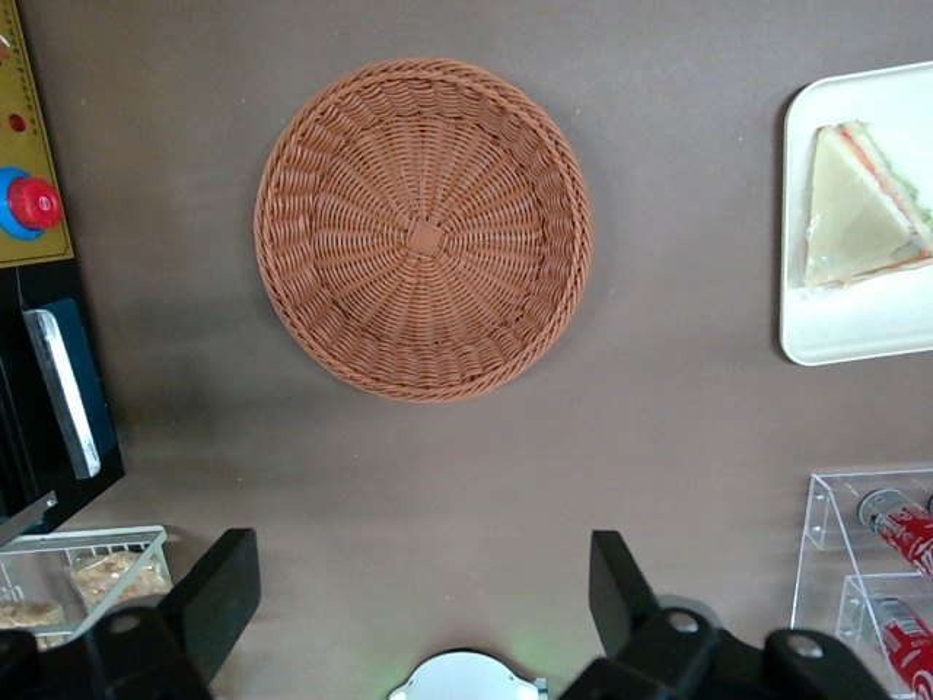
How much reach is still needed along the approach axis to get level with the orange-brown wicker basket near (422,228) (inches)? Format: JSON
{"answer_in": 15.2}

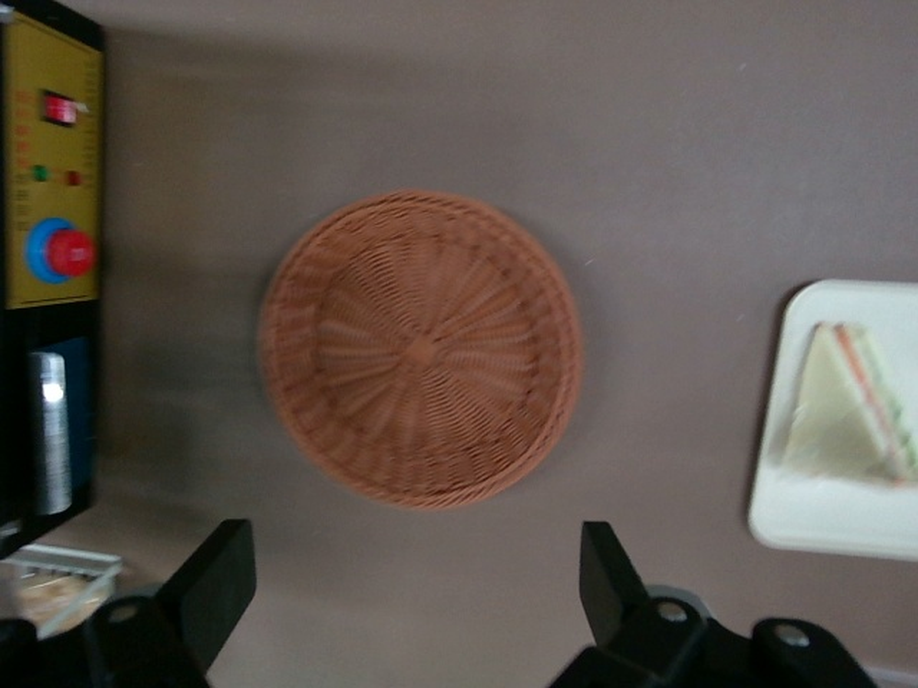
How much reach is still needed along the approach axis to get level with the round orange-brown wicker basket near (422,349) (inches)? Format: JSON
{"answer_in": 15.0}

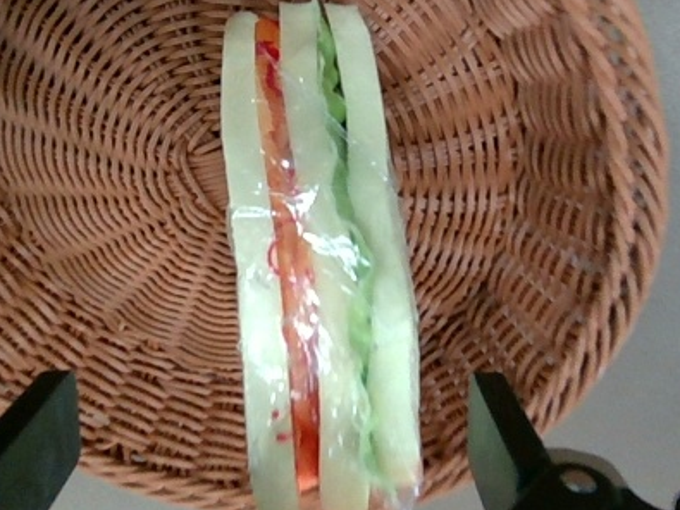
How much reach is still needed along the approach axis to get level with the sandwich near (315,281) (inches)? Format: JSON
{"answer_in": 0.9}

